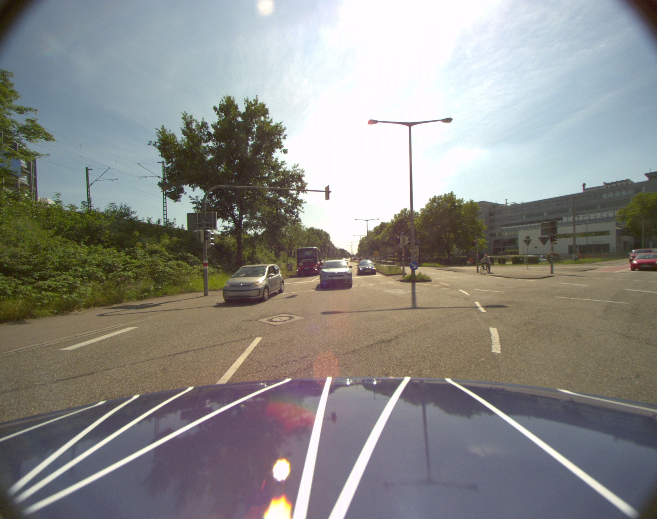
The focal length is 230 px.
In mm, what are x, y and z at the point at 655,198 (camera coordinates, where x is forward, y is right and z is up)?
(63149, 89050, 17417)

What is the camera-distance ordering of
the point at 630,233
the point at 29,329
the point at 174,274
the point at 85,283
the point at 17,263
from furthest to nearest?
1. the point at 630,233
2. the point at 174,274
3. the point at 85,283
4. the point at 17,263
5. the point at 29,329

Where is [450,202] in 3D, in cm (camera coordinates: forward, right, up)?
(5030, 2623, 1294)

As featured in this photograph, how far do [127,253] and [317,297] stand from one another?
35.8 ft

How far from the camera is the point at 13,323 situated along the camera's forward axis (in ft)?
21.4

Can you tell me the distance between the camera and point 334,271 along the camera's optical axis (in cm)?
1240

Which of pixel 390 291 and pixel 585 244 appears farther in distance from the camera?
pixel 585 244

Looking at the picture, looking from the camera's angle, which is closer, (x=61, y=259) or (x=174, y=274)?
(x=61, y=259)

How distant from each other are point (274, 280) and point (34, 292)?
803 centimetres

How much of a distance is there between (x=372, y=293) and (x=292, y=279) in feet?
37.7

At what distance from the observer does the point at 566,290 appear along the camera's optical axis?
10.3 m

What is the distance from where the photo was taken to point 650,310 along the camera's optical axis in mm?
6469

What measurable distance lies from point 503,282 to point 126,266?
21.0 metres

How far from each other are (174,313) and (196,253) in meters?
12.0

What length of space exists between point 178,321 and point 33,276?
5629 millimetres

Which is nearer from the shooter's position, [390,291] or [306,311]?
[306,311]

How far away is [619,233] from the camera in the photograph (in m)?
72.7

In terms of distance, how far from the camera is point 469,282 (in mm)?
14526

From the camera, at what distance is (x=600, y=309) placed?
6649 mm

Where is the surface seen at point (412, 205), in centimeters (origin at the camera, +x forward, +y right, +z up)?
(1452, 518, 355)

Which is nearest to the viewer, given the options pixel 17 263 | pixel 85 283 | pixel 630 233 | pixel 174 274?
pixel 17 263

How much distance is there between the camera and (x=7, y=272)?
7.07 m

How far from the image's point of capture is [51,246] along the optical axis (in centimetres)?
910
